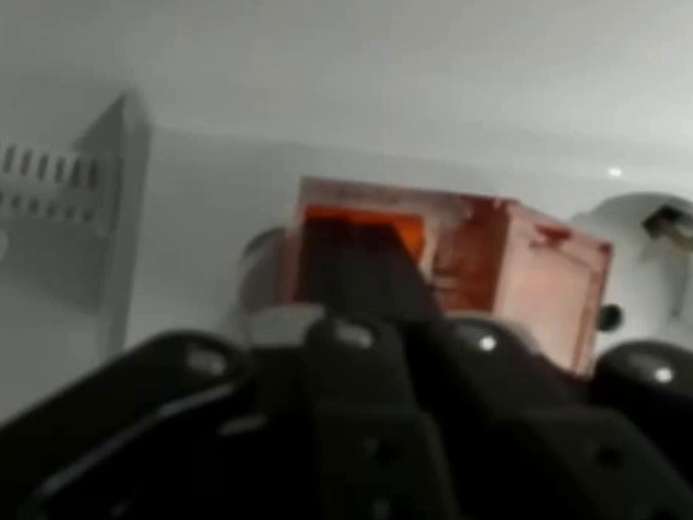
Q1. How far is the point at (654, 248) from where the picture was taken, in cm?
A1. about 20.2 centimeters

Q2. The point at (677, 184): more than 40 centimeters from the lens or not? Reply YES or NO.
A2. NO

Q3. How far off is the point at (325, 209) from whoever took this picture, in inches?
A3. about 6.9 inches

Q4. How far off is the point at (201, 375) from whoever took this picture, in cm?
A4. about 11.8 centimeters

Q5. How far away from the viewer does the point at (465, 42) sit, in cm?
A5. about 20.8 centimeters

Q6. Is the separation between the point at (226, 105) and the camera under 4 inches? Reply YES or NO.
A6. NO

